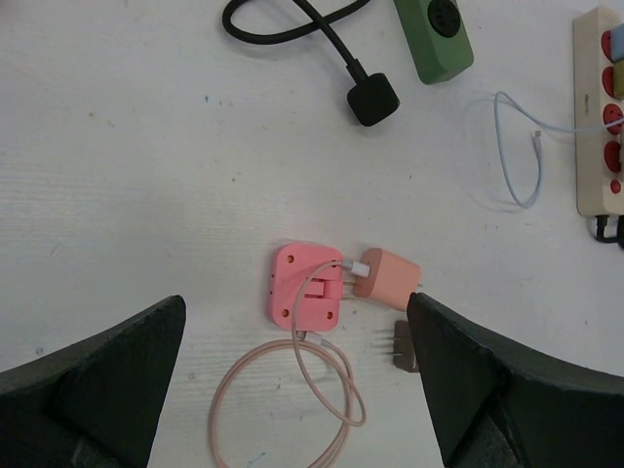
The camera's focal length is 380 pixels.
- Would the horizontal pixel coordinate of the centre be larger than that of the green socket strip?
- No
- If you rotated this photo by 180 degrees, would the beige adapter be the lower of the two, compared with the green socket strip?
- No
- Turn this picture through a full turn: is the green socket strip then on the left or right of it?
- Right
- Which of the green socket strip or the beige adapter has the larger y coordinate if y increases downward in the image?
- The beige adapter
